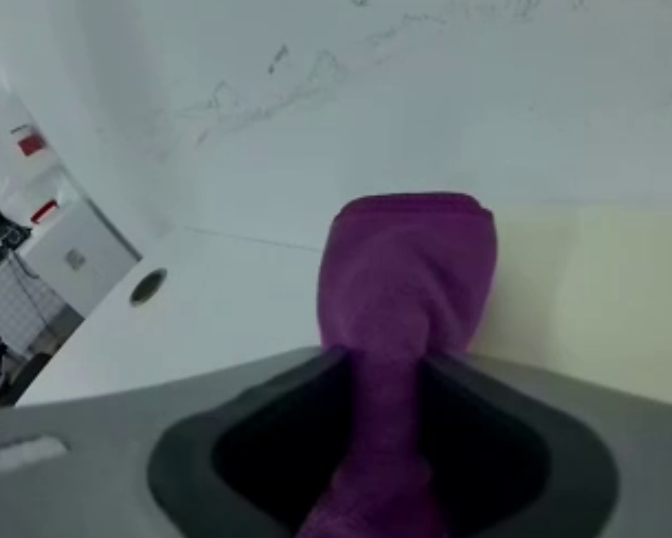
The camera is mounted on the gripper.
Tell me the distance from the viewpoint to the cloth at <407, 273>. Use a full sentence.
The picture puts the cloth at <407, 273> at a depth of 11.7 centimetres.
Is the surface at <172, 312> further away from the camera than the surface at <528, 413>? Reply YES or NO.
YES.
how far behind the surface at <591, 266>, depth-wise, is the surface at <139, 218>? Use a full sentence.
The surface at <139, 218> is farther from the camera than the surface at <591, 266> by 57.7 centimetres.
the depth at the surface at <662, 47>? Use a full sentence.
From the viewpoint of this photo, the surface at <662, 47> is 6.8 centimetres away.
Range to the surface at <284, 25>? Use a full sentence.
Seen from the camera, the surface at <284, 25> lies at a depth of 14.9 centimetres.
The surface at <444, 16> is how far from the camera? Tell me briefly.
The surface at <444, 16> sits 10.6 centimetres from the camera.
